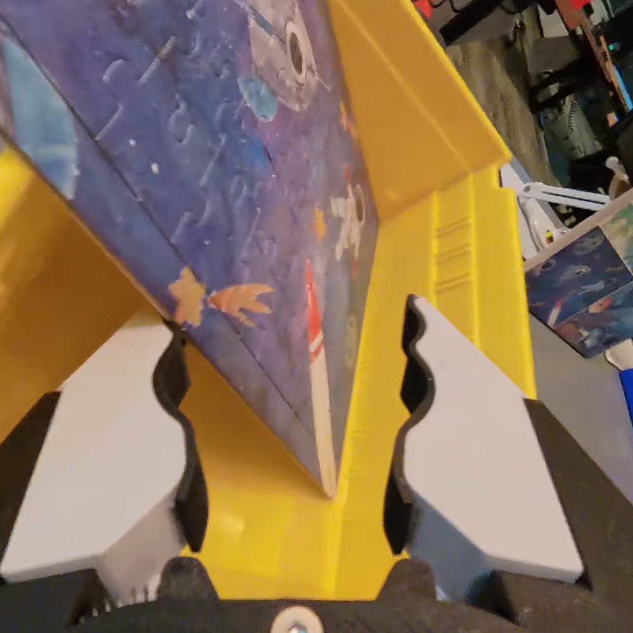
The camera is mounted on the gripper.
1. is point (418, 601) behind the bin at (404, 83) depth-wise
No
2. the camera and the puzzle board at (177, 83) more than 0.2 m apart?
No
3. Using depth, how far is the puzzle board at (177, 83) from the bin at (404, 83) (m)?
0.199 m
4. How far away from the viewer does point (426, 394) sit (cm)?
9.5 cm
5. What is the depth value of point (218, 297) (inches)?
4.9 in
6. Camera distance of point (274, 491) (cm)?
21.2 cm
